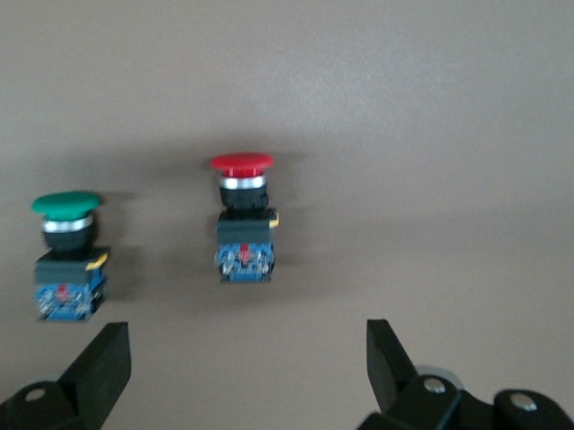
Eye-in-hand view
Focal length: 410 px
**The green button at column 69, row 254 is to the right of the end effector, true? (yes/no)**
No.

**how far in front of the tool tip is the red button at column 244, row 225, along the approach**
0.095m ahead.

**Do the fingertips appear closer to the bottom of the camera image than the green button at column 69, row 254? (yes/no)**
Yes.

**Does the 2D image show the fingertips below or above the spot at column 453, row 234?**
The fingertips appear below the spot at column 453, row 234 in the 2D image.

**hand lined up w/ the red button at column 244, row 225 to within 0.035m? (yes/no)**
Yes.

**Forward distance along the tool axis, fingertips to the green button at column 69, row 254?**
Still 0.099m.

